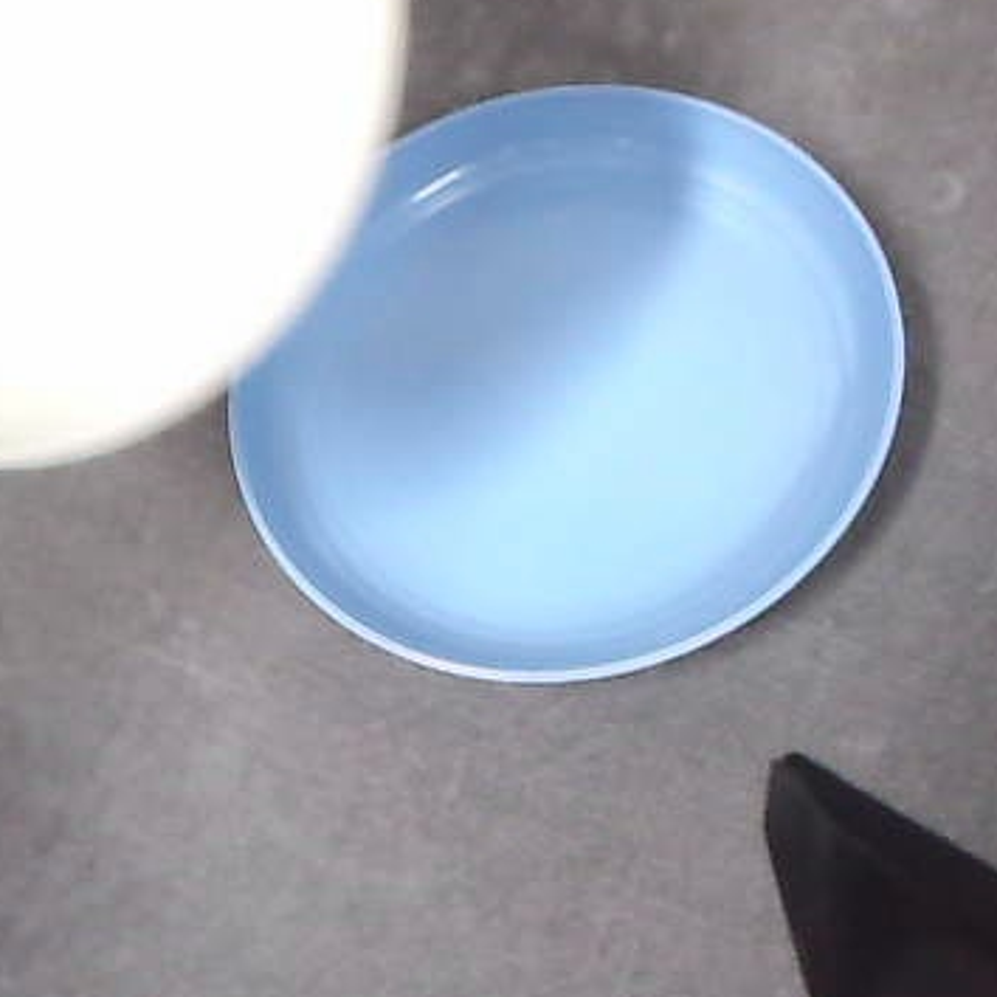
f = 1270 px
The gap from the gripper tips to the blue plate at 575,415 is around 11 inches.
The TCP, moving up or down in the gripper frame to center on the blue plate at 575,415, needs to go 2 inches down.
